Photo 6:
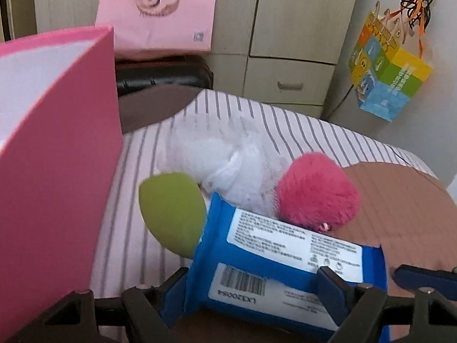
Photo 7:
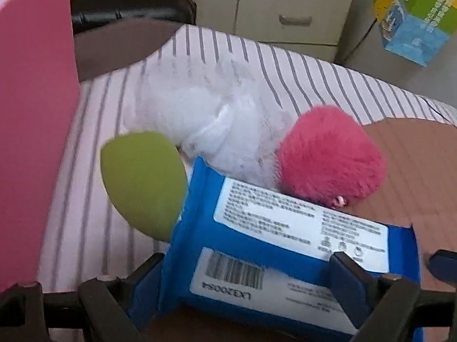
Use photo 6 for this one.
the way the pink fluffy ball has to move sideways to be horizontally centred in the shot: left.
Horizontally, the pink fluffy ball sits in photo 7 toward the right.
